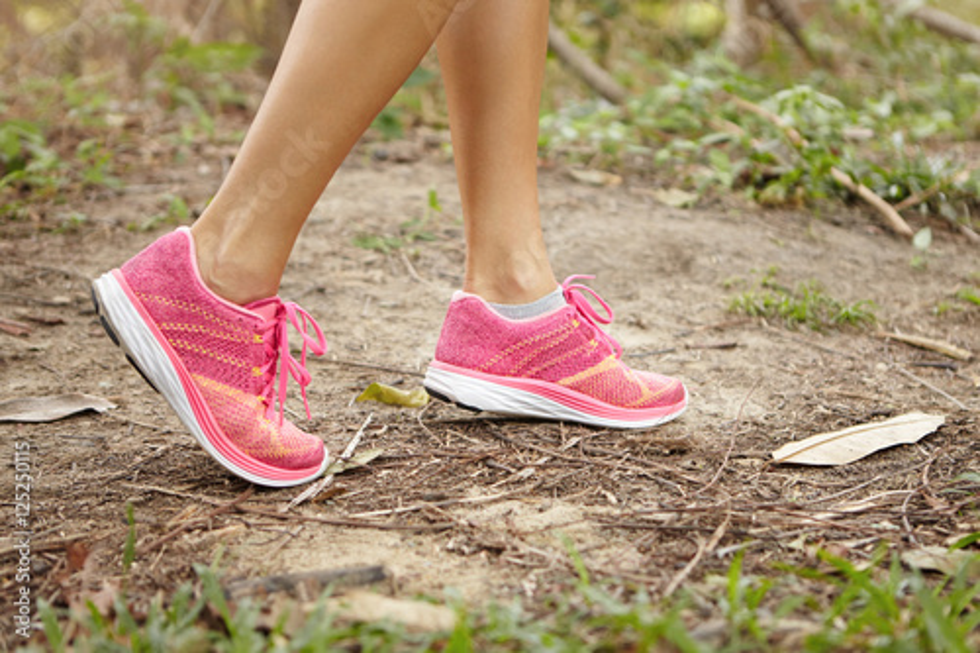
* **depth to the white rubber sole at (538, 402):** 1.4 m
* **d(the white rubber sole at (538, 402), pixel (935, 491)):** 0.4 m
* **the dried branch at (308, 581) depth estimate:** 1.1 m
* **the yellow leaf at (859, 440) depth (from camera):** 1.3 m
